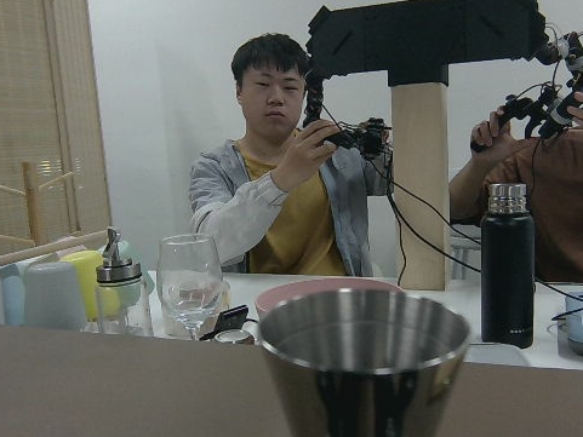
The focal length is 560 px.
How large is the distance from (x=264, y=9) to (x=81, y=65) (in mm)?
803

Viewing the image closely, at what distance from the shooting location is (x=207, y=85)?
2592mm

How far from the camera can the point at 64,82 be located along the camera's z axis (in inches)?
76.98

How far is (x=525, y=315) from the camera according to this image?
0.752 m

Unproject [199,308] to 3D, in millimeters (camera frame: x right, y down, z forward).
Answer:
(-106, 104, 655)

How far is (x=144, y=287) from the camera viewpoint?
69.0cm

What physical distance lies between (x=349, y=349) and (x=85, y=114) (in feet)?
7.225

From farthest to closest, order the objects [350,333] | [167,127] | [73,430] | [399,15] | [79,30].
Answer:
[167,127]
[79,30]
[399,15]
[73,430]
[350,333]

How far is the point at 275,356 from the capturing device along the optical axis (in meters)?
0.125

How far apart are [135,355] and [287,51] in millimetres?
921

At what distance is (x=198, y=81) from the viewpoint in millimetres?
2606

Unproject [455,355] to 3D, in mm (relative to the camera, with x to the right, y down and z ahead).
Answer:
(35, 29, 119)

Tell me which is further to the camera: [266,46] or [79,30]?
[79,30]

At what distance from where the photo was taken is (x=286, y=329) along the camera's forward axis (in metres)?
0.144

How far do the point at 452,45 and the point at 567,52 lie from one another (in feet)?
0.672

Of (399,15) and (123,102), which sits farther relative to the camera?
(123,102)

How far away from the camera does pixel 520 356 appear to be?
640mm

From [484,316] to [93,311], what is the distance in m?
0.534

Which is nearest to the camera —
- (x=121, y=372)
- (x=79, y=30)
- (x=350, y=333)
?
(x=350, y=333)

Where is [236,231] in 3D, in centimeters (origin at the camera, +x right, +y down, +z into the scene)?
(-11.7, 2.9, 121.7)

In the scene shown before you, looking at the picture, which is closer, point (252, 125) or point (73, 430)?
point (73, 430)

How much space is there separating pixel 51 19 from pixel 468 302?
1633 millimetres

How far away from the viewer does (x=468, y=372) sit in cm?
45.3
